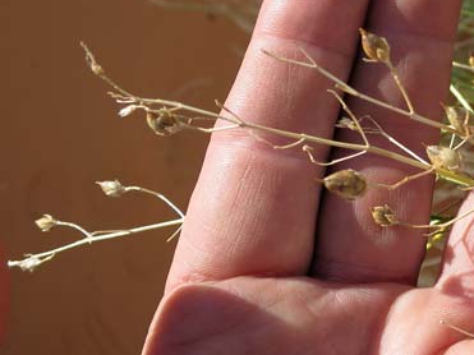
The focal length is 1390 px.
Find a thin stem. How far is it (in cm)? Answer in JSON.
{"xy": [97, 239], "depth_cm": 35.1}
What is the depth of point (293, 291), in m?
0.330
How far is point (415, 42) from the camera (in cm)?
33.5
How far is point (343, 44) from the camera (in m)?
0.337
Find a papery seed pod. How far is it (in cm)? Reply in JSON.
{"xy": [346, 184], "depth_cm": 27.4}
